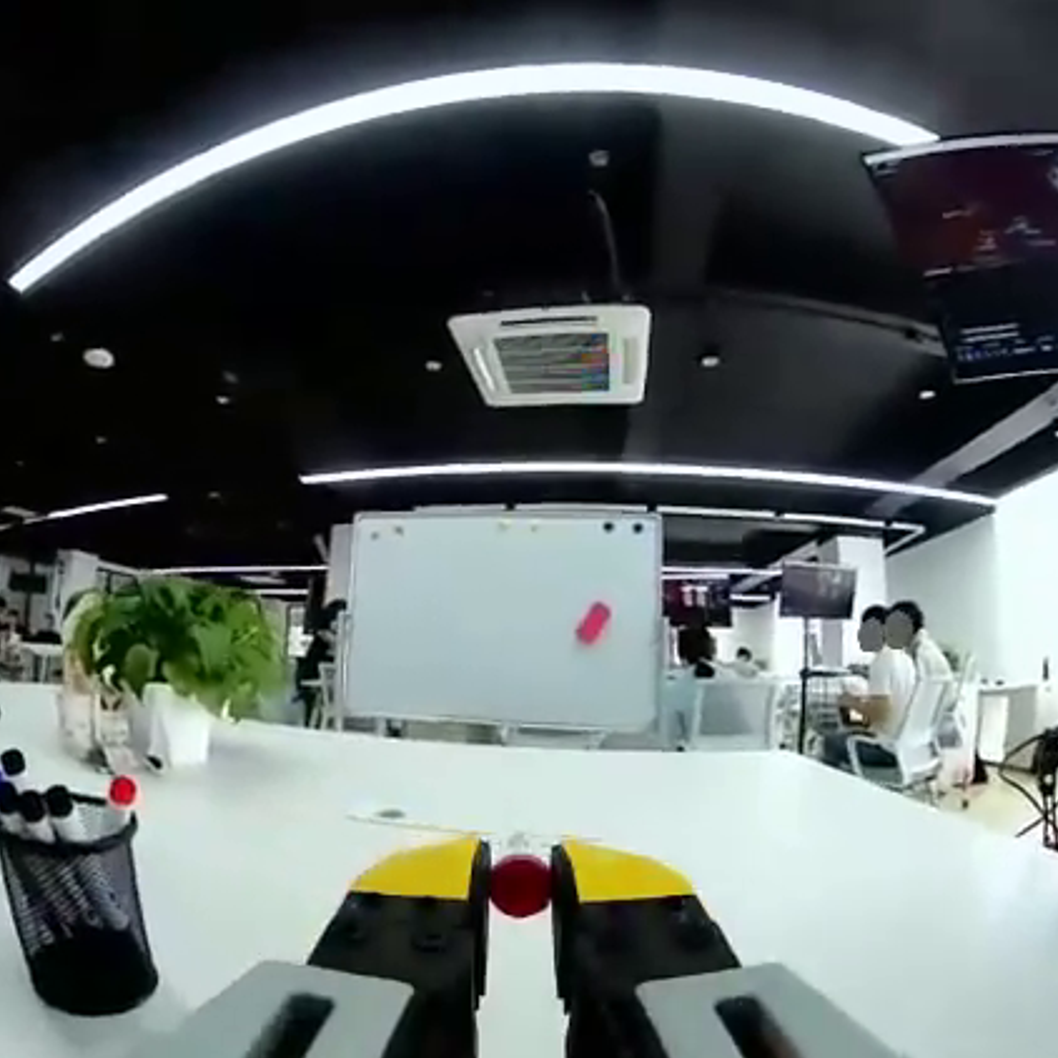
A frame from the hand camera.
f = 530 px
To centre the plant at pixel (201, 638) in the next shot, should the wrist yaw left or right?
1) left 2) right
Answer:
1) left
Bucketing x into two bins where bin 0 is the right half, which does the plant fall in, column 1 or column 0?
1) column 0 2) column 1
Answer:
2) column 1
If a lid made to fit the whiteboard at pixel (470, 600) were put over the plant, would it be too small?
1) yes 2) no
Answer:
2) no
